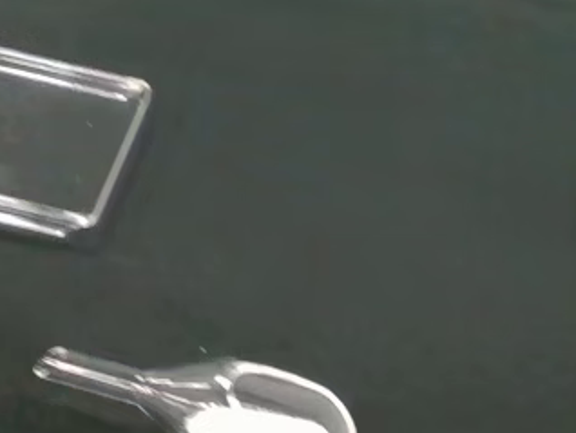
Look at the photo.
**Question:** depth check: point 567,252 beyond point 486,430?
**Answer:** Yes.

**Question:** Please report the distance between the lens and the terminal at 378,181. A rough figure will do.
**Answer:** I can't tell, because I don't see any terminal.

